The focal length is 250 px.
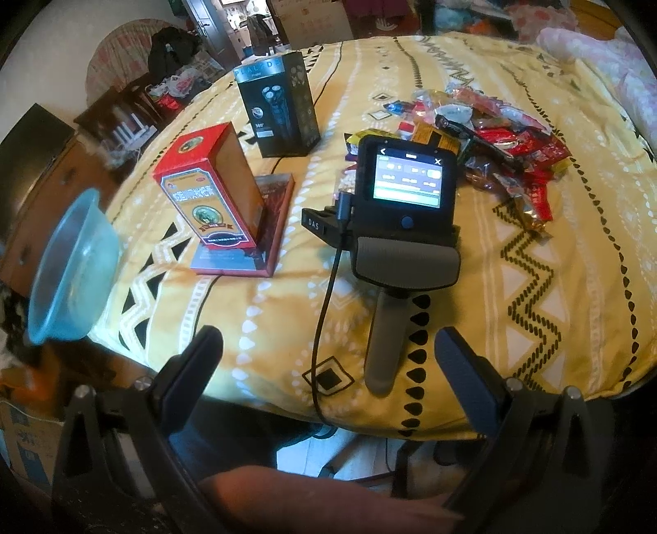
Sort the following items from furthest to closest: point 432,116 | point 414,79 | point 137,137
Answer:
point 137,137 > point 414,79 > point 432,116

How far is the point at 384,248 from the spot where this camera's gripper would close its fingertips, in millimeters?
74

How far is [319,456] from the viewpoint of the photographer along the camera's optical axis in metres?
0.583

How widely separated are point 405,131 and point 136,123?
1738 millimetres

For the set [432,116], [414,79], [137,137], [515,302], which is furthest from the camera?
[137,137]

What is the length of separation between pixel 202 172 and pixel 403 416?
305mm

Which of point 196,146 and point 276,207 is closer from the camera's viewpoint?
point 196,146

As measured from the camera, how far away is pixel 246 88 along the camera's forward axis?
1.108 feet

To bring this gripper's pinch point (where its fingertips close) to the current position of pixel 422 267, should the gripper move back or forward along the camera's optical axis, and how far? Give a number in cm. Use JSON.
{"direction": "forward", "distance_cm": 4.2}

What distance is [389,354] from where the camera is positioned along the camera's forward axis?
0.676 ft

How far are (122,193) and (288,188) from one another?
2.026ft

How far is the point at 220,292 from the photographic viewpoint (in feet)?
0.955

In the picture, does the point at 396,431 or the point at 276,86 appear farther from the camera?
the point at 276,86

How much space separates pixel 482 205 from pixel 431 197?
6.42 inches

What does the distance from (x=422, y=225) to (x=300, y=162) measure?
0.951ft

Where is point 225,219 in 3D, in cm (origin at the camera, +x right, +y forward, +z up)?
(-11.4, 27.1, 4.8)

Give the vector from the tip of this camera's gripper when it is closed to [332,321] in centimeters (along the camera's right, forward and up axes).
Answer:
(0.7, 12.3, -2.5)

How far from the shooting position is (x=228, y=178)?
9.44 inches

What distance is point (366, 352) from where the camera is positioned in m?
0.230

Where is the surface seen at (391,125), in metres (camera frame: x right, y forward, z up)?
(0.127, 0.418, 0.257)

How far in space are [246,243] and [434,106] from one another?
0.343 metres

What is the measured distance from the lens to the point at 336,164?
1.261 ft

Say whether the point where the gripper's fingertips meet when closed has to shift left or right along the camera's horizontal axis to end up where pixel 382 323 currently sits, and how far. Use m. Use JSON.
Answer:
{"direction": "right", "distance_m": 0.047}

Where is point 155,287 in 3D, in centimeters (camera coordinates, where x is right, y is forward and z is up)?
(-25.1, 31.3, -3.9)

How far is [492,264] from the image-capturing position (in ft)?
0.780

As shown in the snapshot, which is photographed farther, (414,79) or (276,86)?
(414,79)

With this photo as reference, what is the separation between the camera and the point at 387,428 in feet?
0.700
